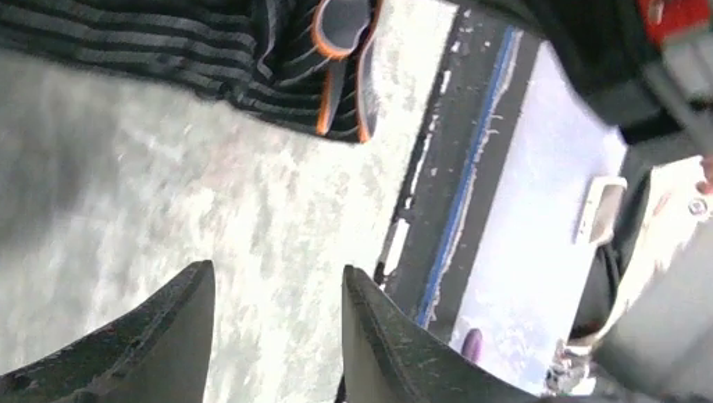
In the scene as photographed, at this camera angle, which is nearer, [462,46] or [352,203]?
[352,203]

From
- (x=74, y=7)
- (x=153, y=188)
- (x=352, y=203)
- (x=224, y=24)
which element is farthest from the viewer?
(x=352, y=203)

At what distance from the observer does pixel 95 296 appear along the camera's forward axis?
172 millimetres

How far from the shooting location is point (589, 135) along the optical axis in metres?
0.615

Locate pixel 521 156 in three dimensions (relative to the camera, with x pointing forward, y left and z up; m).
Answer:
(0.449, -0.119, 0.033)

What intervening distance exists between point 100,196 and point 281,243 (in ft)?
0.293

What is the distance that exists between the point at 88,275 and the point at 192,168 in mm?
47

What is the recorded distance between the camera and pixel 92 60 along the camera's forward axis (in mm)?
143

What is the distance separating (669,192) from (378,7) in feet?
3.544

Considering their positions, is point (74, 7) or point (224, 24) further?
point (224, 24)

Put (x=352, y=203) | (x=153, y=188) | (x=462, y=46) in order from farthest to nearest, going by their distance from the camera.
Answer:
1. (x=462, y=46)
2. (x=352, y=203)
3. (x=153, y=188)

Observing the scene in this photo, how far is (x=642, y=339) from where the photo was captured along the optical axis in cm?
7.6

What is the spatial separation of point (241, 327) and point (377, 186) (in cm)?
10.0

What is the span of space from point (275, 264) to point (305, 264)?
0.065 ft

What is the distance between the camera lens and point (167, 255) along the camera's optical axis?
0.192 m

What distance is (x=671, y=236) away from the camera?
1.112 metres

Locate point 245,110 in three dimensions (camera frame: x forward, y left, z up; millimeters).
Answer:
(189, 36, 29)

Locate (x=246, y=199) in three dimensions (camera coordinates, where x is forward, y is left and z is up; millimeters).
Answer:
(218, 41, 1)

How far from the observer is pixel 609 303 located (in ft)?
3.323

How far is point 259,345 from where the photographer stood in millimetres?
248

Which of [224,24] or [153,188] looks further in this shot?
[153,188]

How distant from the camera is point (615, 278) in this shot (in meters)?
1.005

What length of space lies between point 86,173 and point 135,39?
42 mm
